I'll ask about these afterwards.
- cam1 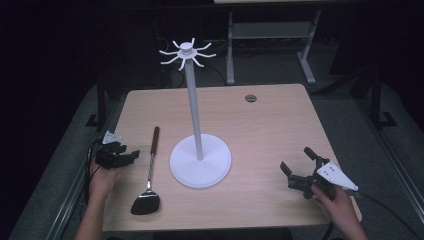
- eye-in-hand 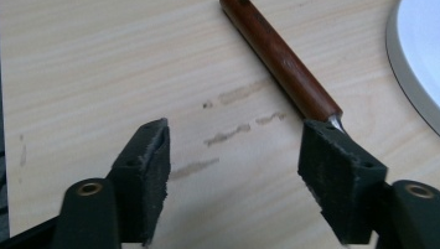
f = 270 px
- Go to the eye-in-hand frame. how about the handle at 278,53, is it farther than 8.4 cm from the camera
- Yep
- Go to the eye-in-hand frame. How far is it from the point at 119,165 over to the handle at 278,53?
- 12.8 cm
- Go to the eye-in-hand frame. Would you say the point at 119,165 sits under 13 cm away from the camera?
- Yep
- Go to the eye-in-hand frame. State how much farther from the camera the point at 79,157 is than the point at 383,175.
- 8.3 cm
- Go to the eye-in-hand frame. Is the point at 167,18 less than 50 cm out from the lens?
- Yep
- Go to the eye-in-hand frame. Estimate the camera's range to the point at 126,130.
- 16.4 cm
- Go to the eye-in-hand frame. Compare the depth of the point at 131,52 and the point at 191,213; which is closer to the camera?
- The point at 191,213
